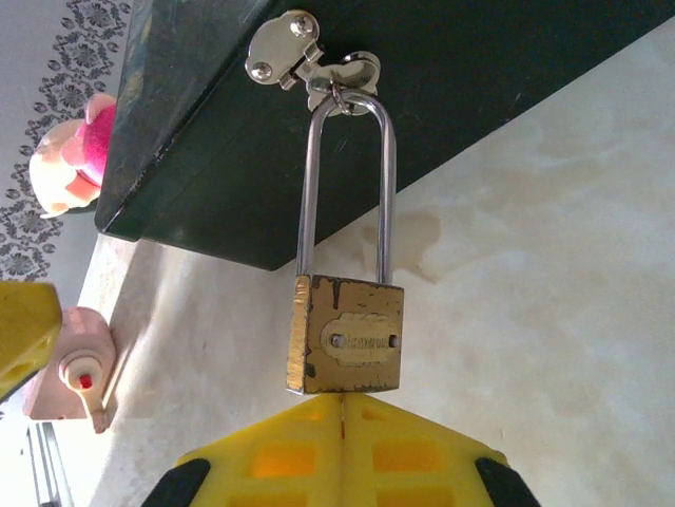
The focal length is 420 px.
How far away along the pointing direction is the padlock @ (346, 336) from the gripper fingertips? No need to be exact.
About 8 mm.
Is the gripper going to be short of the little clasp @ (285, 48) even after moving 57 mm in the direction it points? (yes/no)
No.
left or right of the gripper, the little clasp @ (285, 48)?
Left, as far as I can tell.
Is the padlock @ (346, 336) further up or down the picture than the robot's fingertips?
The padlock @ (346, 336) is further up in the picture.
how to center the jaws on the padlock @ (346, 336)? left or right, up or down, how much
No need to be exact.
It needs 1 mm to the right and 15 mm up.
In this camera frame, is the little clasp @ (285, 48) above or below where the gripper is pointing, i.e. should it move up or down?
That's a move up.
